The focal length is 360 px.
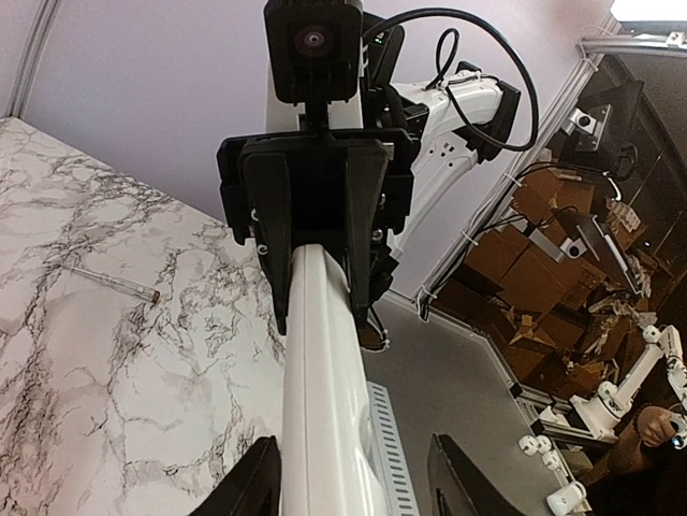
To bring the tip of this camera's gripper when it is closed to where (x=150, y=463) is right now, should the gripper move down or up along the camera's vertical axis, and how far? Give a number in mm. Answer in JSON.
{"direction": "down", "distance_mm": 104}

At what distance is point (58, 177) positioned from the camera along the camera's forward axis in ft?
1.427

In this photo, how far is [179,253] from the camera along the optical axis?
48.6 cm

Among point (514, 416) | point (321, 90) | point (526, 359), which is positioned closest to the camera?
point (321, 90)

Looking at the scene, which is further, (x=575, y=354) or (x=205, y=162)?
(x=575, y=354)

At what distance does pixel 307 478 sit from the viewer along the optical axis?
0.063m

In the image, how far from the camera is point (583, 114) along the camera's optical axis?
630 millimetres

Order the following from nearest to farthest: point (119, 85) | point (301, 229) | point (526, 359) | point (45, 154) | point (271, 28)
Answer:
point (271, 28), point (301, 229), point (45, 154), point (119, 85), point (526, 359)

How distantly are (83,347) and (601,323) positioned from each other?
350.4 centimetres

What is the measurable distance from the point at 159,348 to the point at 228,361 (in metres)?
0.079

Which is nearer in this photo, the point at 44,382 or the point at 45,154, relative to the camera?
the point at 44,382

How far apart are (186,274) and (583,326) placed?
3.245 metres

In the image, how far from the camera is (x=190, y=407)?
29.8 centimetres

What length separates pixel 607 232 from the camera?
1.761ft

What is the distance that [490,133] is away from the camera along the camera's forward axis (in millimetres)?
428

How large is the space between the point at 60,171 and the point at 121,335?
358 mm

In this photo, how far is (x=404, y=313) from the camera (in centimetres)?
75.2

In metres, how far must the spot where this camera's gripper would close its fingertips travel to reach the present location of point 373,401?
0.385

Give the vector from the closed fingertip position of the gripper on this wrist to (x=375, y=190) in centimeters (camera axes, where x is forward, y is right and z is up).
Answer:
(5.7, 0.9, 8.4)

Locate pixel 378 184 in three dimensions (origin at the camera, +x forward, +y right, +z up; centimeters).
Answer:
(15.2, 1.2, 3.5)

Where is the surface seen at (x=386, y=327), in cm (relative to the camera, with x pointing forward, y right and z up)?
(65.6, 6.7, -11.3)

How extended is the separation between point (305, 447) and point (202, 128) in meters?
0.660

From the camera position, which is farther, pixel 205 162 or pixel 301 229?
pixel 205 162

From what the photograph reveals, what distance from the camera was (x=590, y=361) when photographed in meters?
2.691

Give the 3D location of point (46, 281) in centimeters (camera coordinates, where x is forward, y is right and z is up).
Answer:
(29.4, -32.5, -1.7)

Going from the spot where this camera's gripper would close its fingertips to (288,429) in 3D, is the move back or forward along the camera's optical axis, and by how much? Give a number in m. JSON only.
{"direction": "back", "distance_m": 0.017}

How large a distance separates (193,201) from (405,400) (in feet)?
1.731
